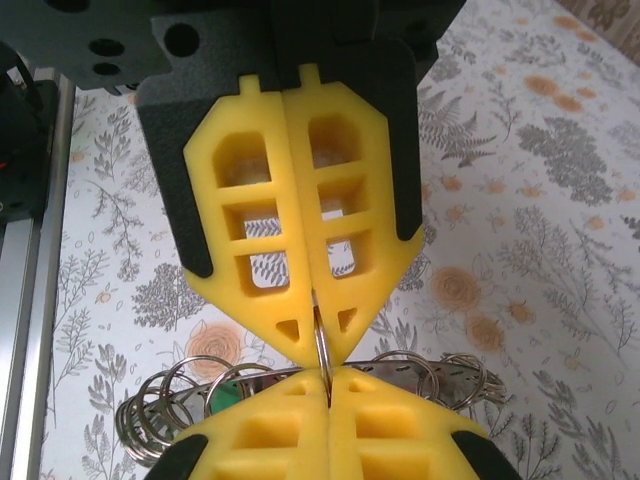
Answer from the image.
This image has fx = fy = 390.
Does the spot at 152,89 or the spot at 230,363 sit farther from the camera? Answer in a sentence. The spot at 230,363 is deeper.
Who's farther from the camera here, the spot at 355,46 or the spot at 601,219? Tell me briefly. the spot at 601,219
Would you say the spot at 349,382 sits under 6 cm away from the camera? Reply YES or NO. NO
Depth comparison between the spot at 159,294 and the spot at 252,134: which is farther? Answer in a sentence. My answer is the spot at 159,294.
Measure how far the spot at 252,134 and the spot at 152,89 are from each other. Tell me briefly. approx 1.9 cm
